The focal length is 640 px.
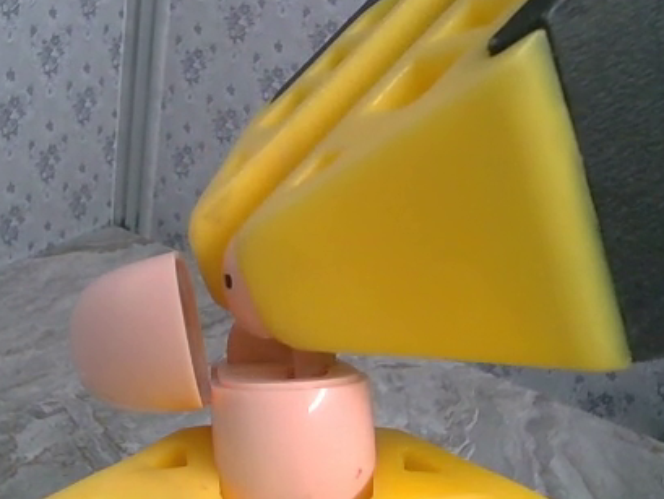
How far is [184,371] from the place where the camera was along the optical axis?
0.241 feet

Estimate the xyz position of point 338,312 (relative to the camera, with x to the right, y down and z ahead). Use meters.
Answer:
(0.001, 0.007, 0.070)

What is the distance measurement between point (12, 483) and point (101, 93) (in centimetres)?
51.8

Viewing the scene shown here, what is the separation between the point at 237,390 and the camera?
0.238 feet

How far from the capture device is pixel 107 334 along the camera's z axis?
0.248 feet

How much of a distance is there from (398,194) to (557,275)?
1.7cm

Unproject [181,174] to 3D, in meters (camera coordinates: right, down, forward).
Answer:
(-0.210, -0.103, 0.869)

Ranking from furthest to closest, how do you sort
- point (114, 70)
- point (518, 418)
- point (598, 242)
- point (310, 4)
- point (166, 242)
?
1. point (166, 242)
2. point (114, 70)
3. point (310, 4)
4. point (518, 418)
5. point (598, 242)

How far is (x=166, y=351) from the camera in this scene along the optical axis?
73 mm

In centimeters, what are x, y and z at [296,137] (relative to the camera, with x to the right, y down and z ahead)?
(-0.5, -1.6, 9.2)

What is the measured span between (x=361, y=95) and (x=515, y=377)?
0.711 metres

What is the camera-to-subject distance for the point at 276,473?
71mm

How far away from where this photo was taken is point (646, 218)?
0.064m

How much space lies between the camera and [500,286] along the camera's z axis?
6.4cm

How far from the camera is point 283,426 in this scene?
0.233 feet

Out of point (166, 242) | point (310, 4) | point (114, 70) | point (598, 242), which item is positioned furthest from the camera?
point (166, 242)

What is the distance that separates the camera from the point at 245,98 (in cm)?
79.6

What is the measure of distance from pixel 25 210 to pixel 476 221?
773 millimetres

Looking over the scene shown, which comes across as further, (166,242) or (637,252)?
(166,242)

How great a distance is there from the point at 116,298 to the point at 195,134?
79.7 centimetres

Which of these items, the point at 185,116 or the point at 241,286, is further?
the point at 185,116

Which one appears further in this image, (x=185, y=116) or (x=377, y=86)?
(x=185, y=116)

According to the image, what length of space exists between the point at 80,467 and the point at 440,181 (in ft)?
1.567
